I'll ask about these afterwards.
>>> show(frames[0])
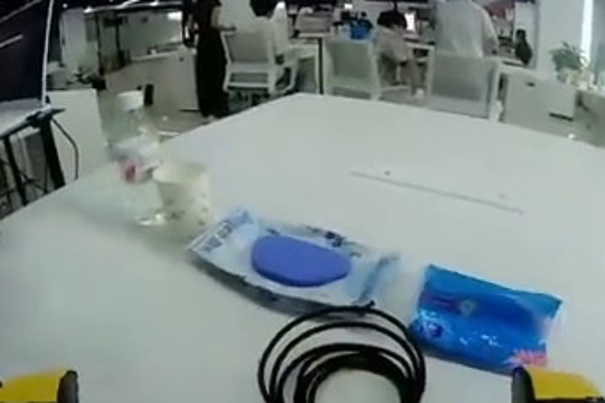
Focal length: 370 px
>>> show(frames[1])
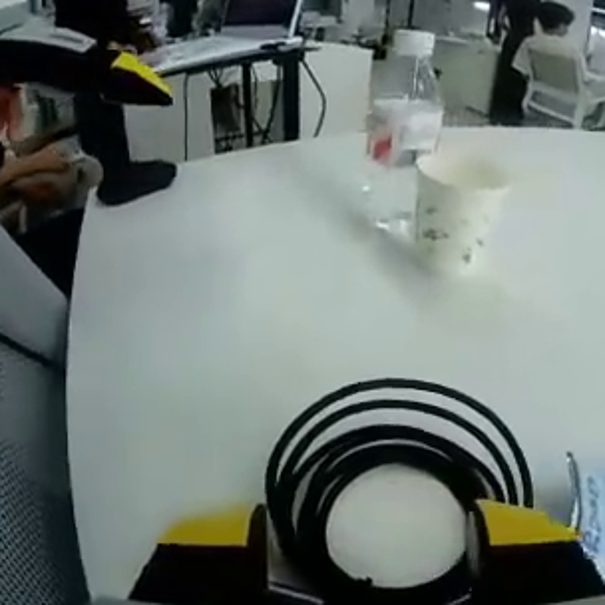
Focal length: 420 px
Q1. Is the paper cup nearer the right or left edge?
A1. right

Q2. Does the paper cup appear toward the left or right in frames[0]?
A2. left

